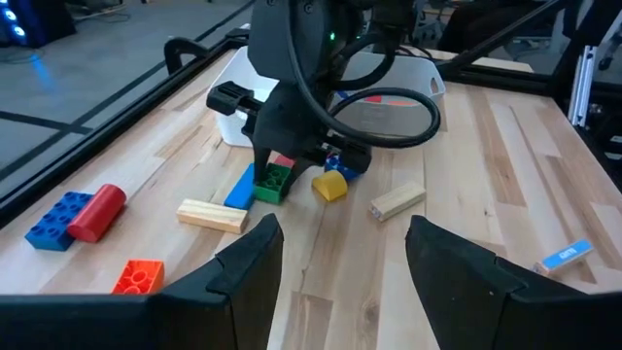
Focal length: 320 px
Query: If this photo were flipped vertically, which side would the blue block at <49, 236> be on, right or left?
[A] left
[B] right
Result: [A] left
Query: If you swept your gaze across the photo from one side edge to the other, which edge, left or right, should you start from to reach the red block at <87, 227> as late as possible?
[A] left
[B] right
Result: [B] right
